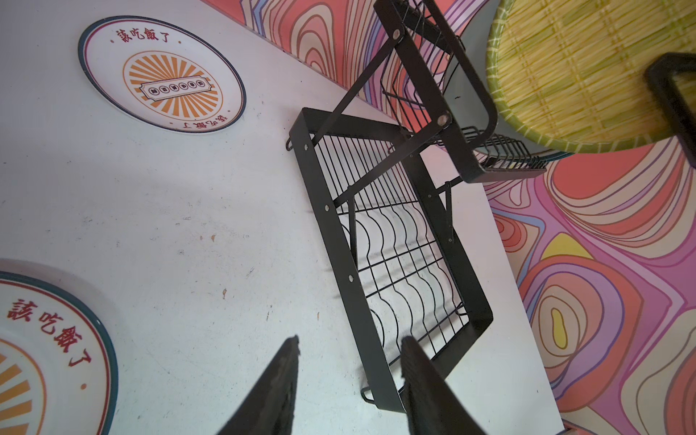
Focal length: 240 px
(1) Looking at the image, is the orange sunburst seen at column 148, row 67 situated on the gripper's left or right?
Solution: Left.
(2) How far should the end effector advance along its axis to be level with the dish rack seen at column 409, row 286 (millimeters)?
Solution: Approx. 279 mm.
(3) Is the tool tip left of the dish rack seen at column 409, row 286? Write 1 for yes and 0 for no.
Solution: 1
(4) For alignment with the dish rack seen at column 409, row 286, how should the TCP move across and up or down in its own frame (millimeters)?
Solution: 113 mm right, 222 mm down.
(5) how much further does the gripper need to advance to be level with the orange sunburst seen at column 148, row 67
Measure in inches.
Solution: Approx. 12.4 in.
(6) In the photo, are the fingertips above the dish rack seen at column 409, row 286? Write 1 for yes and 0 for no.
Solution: 0.
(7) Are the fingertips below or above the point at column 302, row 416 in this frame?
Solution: Above.
